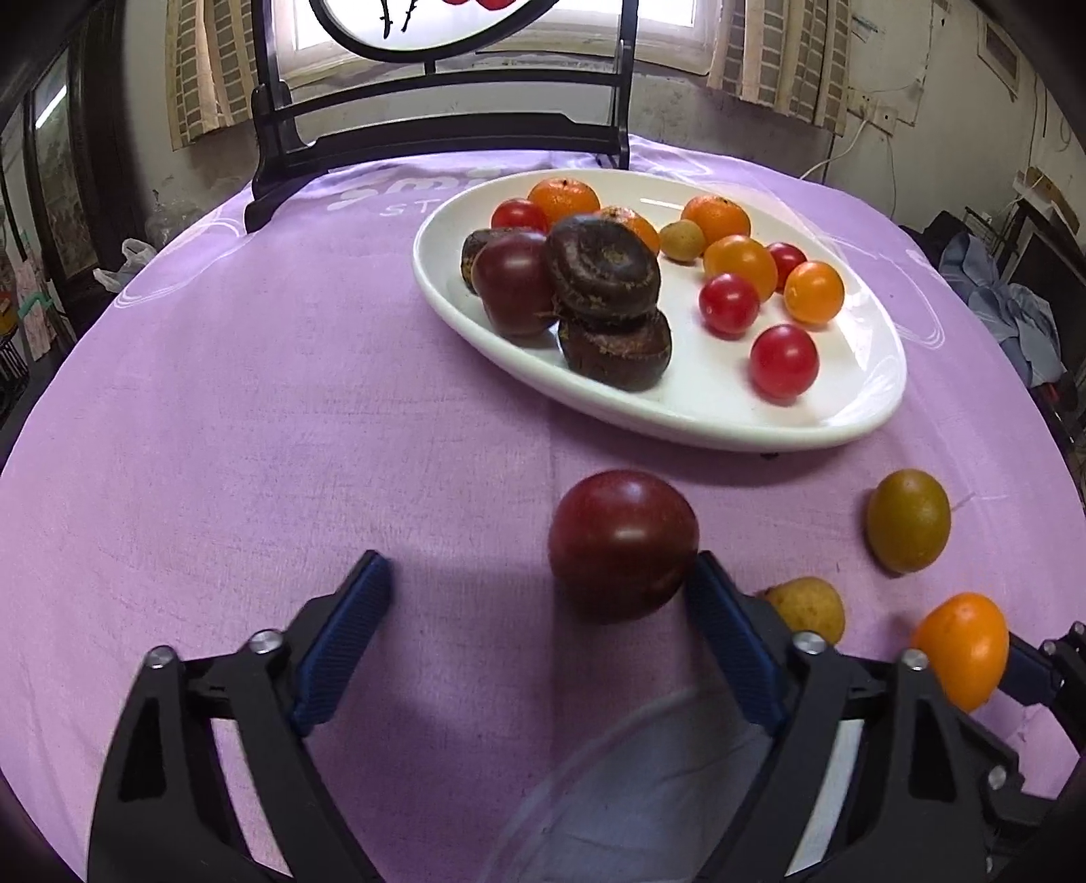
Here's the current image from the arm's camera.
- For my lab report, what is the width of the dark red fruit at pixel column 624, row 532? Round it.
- Looks like 4 centimetres.
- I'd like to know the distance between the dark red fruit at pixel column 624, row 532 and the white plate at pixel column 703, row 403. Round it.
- The distance is about 8 centimetres.
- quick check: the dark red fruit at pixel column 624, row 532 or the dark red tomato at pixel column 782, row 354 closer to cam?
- The nearer one is the dark red fruit.
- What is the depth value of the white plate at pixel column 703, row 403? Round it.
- Estimated at 15 centimetres.
